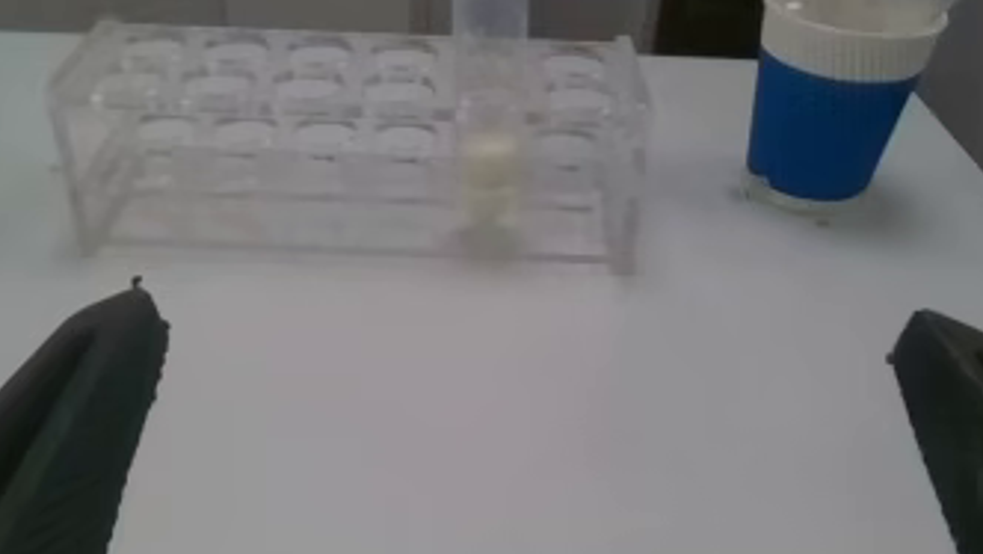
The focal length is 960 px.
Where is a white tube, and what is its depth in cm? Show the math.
Pixel: (490, 111)
Edges: (457, 101), (531, 99)
Size in pixels = √((531 - 457)² + (101 - 99)²) = 74 px
Real size ≈ 3.1 cm
Distance = focal length · real size / size in pixels = 960 · 3.1 / 74 = 40.2 cm
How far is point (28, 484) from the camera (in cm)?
9.1
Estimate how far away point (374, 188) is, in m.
0.401
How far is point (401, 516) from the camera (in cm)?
30.5
